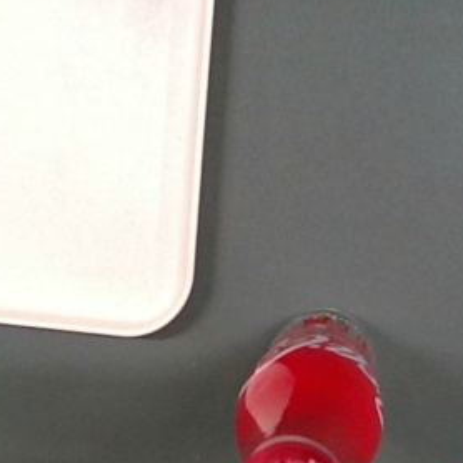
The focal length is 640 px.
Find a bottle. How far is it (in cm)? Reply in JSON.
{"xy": [310, 403], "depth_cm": 20.2}
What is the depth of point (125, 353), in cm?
33.0
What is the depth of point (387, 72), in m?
0.313
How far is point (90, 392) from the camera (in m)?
0.333
